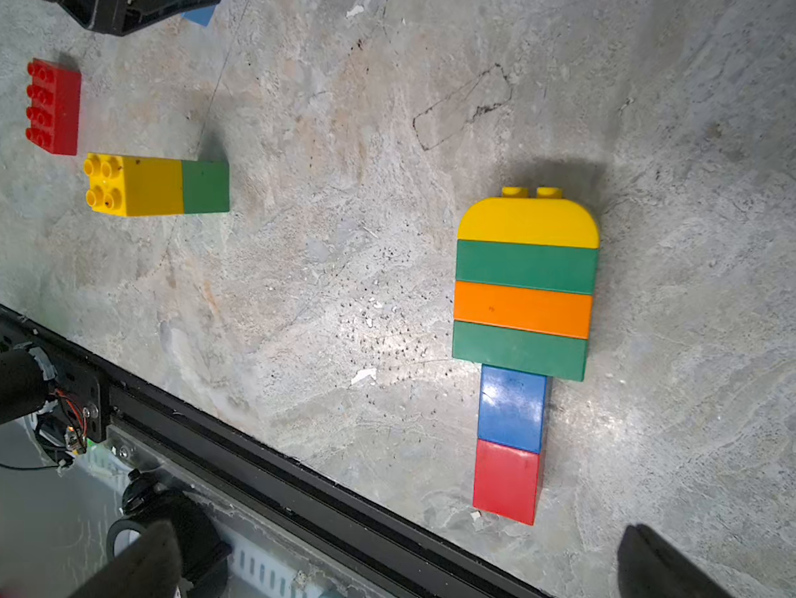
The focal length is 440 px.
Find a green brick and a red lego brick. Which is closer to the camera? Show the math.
Green brick: pixel (553, 356), depth ≈ 20.7 cm
Red lego brick: pixel (55, 85), depth ≈ 35.2 cm
Comparison: 20.7 < 35.2
Closer: green brick
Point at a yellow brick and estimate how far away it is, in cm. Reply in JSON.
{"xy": [134, 186], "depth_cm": 25.5}
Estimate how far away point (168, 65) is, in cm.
32.0
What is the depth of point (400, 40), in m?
0.244
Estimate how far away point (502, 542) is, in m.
0.272
